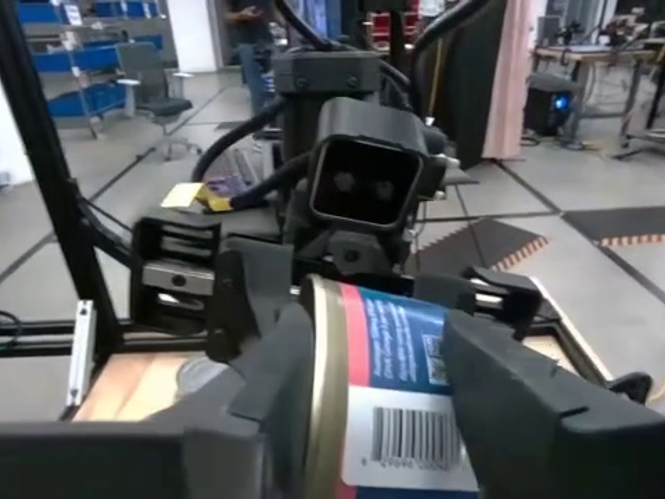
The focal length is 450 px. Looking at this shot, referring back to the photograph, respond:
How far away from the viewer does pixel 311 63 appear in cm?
23.5

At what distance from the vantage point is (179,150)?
4.328m

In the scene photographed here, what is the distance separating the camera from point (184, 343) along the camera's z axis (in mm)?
727

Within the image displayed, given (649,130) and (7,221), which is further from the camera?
(649,130)

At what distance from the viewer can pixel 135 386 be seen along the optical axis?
0.667 metres

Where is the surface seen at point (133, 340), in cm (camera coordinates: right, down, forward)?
(-32.8, 15.0, 73.9)

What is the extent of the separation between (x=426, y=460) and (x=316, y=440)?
23 mm

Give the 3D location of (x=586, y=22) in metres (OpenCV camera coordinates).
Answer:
(2.655, -2.366, 4.635)

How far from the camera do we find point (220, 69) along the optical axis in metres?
5.740

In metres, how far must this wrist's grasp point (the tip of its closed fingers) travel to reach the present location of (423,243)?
2.801

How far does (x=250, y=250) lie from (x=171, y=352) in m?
0.623

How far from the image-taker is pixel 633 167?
388.3cm

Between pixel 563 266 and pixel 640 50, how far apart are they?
2.931 meters

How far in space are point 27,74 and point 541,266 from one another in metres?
2.550

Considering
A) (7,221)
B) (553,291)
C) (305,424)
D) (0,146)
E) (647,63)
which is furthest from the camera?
(647,63)

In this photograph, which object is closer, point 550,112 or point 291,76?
point 291,76

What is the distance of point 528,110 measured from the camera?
4.773 m

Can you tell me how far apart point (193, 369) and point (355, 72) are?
0.529 meters

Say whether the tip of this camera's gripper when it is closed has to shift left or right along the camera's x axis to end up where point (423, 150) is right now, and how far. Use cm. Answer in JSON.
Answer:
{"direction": "right", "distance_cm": 2.7}

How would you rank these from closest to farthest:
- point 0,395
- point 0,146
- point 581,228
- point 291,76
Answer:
point 291,76 → point 0,395 → point 581,228 → point 0,146

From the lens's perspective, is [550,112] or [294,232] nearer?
[294,232]

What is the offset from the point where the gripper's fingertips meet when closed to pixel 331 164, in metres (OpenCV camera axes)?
(-0.012, -0.055, 0.083)

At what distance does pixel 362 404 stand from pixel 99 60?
18.497 feet

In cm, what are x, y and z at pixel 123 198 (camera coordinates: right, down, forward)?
(-158.0, -38.2, 340.5)

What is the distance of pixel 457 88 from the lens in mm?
3414

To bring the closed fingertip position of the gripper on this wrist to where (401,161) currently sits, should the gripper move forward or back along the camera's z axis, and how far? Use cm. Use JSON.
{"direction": "forward", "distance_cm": 8.2}

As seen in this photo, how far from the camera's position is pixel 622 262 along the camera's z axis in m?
2.533
